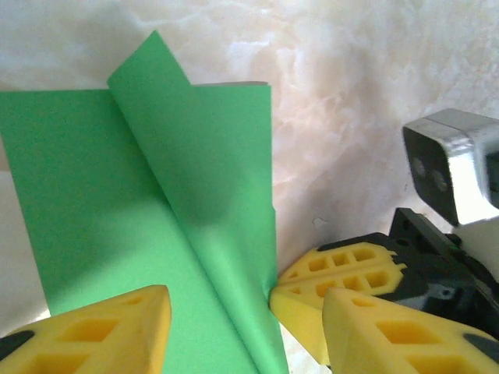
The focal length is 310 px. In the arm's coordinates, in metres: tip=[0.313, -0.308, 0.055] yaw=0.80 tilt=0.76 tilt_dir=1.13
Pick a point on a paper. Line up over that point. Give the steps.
Paper: pixel (156, 218)
Where the gripper would land: (180, 258)
Offset right in the image ≈ -0.010 m
Offset up in the image ≈ 0.019 m
Image right, in the arm's axes = (cos(yaw), sin(yaw)) = (cos(0.80), sin(0.80)) = (0.697, 0.717)
Image up, in the arm's axes = (-sin(yaw), cos(yaw)) = (-0.717, 0.697)
Move = offset right × image right + offset up × image up = -0.010 × (0.697, 0.717) + 0.019 × (-0.717, 0.697) = (-0.021, 0.006) m
New position = tip + move = (0.313, -0.308) + (-0.021, 0.006) = (0.292, -0.302) m
Distance to move = √((-0.021)² + 0.006²) = 0.022 m
Lined up already (within 0.02 m)? 0.022 ≥ 0.02, so no
